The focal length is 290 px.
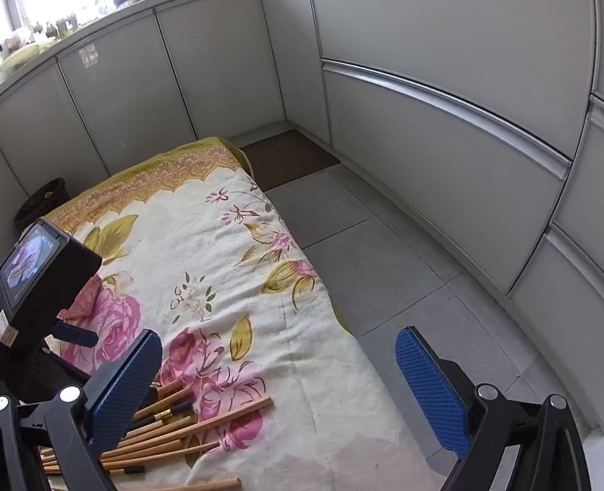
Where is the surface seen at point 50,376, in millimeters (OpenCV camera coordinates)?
(-148, 78, 111)

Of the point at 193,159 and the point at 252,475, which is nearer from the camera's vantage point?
the point at 252,475

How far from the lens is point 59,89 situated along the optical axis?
67.3 centimetres

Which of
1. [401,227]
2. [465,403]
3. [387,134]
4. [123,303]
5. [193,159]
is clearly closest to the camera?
[465,403]

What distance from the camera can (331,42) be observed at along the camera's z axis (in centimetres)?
66.2

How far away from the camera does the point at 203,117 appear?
1058mm

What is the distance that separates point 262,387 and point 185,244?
240 millimetres

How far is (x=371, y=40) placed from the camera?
532 mm

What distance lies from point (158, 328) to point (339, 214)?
66.3cm

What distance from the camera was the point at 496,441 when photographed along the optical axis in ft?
0.154

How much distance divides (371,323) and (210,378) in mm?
435

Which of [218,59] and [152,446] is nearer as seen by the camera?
[152,446]

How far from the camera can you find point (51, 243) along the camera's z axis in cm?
12.7

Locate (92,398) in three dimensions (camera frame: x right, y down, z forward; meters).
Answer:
(-0.060, 0.045, 0.060)

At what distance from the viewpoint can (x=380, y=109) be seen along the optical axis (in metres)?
0.647

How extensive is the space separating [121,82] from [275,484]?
1.196m

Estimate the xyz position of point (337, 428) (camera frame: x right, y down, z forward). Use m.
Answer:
(0.032, 0.150, 0.206)

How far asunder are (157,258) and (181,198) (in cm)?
14.1

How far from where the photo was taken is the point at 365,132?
0.758 m

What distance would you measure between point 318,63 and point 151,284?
0.791m

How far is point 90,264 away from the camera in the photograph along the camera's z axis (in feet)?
0.451

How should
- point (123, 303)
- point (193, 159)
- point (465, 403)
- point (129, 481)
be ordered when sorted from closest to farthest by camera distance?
point (465, 403)
point (129, 481)
point (123, 303)
point (193, 159)
